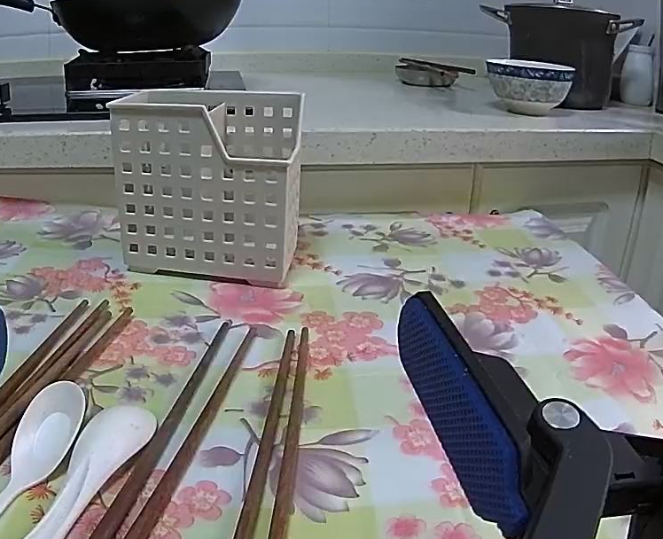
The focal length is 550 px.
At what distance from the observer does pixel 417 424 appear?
31.0cm

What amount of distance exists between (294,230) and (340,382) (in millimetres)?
175

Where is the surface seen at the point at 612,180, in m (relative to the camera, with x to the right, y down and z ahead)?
(0.405, -0.102, 0.701)

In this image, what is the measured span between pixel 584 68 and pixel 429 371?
799 mm

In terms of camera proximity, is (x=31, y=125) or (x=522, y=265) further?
(x=31, y=125)

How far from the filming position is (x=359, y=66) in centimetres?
111.9

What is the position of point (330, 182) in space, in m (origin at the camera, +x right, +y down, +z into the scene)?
(-0.001, -0.096, 0.604)

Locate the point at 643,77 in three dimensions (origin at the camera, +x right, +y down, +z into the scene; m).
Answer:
(0.606, -0.310, 0.862)

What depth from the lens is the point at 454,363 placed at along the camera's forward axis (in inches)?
4.09

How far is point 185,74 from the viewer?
2.361 feet

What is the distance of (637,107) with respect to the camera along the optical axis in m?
0.872

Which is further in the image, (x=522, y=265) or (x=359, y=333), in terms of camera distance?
(x=522, y=265)

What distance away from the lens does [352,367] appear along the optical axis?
0.357 metres

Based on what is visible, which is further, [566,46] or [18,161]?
[566,46]

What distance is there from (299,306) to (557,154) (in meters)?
0.410

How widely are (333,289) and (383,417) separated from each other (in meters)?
0.159

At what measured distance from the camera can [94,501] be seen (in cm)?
23.2

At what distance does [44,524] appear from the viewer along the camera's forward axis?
0.680ft

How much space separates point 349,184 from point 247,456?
390 millimetres

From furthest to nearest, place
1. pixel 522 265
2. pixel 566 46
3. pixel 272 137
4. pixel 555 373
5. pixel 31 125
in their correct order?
pixel 566 46, pixel 31 125, pixel 522 265, pixel 272 137, pixel 555 373

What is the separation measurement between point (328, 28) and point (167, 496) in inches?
41.20

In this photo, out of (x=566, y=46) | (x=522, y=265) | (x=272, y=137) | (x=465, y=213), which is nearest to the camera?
(x=272, y=137)

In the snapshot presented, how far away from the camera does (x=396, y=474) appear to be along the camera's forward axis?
273 mm
